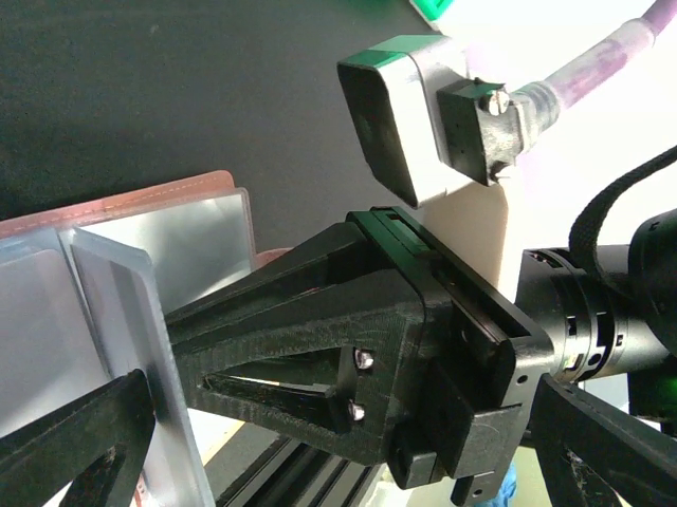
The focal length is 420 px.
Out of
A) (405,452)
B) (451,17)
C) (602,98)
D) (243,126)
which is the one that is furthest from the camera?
(602,98)

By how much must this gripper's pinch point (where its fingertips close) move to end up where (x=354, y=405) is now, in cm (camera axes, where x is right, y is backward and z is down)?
(0.4, -3.1, 1.2)

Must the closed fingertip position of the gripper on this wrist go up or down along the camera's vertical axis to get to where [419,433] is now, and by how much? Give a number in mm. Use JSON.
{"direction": "down", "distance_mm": 21}

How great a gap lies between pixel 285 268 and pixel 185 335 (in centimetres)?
3.7

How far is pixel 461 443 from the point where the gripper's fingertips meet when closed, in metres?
0.038

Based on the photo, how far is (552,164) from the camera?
24.71 inches

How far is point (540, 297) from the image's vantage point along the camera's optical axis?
0.139 m

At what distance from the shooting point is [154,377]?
92 mm

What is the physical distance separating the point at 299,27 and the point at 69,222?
0.169 m

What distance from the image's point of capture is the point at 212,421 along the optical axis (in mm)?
156

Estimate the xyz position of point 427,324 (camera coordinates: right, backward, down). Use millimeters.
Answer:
(24, -113, 18)

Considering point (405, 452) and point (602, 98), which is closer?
point (405, 452)

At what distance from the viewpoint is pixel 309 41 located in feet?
0.766

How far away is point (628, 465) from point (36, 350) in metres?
0.125

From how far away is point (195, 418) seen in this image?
149mm

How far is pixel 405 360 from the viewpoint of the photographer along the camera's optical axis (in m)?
0.116

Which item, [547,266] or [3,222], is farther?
[547,266]

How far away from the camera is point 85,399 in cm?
7.7

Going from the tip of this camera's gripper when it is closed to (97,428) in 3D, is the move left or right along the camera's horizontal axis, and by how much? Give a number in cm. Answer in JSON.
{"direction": "left", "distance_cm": 4.5}

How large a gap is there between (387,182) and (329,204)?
137 millimetres

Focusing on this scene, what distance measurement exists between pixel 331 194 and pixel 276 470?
6.19 inches

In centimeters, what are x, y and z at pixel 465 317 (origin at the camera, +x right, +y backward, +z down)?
(3.4, -11.3, 1.6)

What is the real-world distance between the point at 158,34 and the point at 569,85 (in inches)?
5.21

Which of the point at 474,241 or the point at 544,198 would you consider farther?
the point at 544,198

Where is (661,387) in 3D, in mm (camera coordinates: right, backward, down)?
(127, -162, 51)

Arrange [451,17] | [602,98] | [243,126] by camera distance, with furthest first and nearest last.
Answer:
[602,98]
[451,17]
[243,126]

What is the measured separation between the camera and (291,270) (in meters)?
0.137
